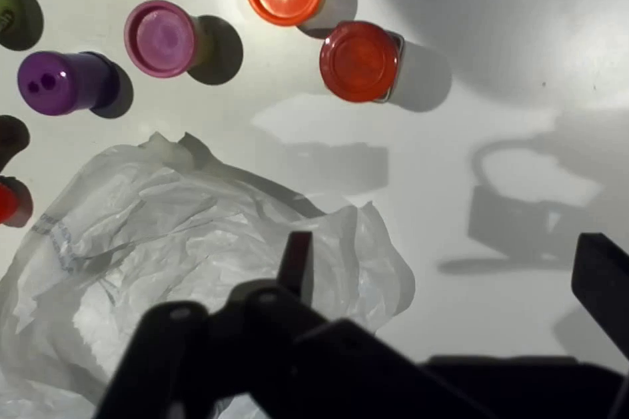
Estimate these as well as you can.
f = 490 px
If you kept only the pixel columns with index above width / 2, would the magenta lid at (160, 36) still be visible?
no
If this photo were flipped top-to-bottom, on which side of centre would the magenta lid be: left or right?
left
